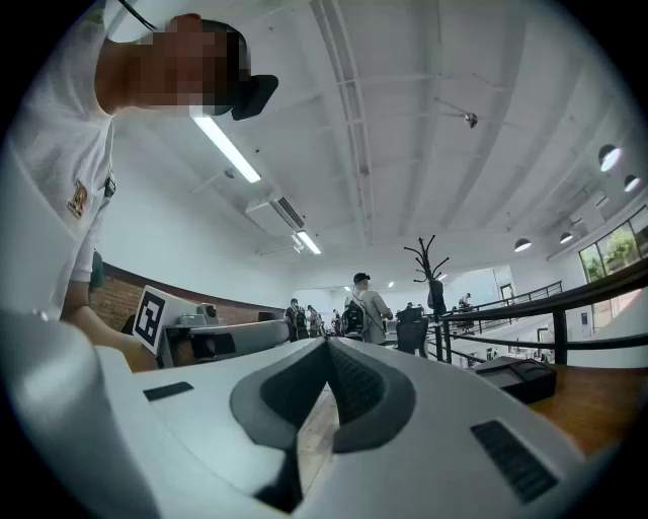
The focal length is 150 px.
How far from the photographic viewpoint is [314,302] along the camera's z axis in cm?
588.0

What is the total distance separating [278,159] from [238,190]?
1.159m

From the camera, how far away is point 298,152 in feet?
8.434

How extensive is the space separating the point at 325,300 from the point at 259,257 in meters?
2.881

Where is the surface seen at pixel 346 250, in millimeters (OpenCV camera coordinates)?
(867, -349, 5971)

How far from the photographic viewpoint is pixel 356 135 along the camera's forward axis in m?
2.296

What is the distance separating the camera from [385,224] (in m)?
4.792

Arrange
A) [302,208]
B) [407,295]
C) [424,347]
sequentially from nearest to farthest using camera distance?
1. [424,347]
2. [302,208]
3. [407,295]

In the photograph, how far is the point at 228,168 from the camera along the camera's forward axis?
6.759 feet

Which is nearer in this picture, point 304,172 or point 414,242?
point 304,172

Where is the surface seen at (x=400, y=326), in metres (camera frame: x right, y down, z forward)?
(1.079, 0.959, 1.950)

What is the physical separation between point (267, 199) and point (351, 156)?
5.972ft

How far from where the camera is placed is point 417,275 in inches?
204.94

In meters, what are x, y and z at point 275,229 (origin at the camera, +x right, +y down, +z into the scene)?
(-1.175, -0.724, 3.535)

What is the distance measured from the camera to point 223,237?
3.586 meters

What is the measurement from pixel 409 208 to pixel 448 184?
128.7 centimetres

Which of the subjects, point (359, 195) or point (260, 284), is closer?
point (359, 195)

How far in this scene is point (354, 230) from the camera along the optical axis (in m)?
4.967

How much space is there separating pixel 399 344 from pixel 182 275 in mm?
4185

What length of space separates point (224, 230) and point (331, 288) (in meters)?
4.106

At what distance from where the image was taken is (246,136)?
6.975 feet

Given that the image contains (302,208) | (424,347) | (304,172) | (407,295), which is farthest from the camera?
(407,295)

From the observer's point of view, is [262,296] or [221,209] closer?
[221,209]
